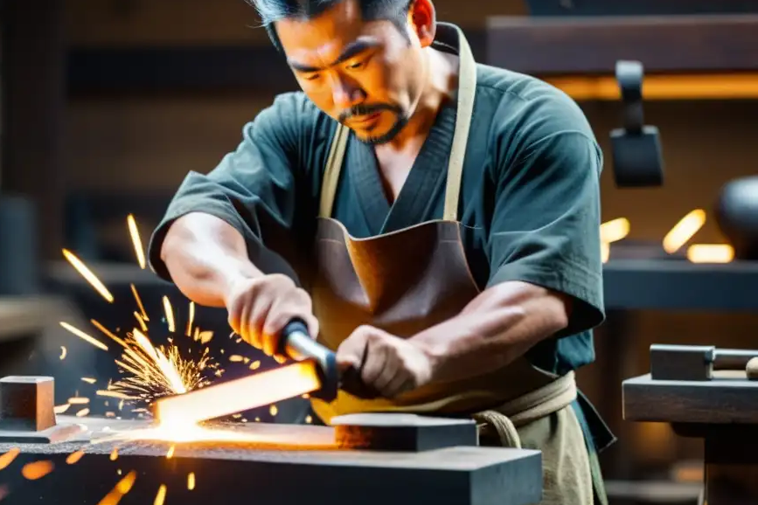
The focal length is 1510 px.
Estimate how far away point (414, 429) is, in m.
2.664
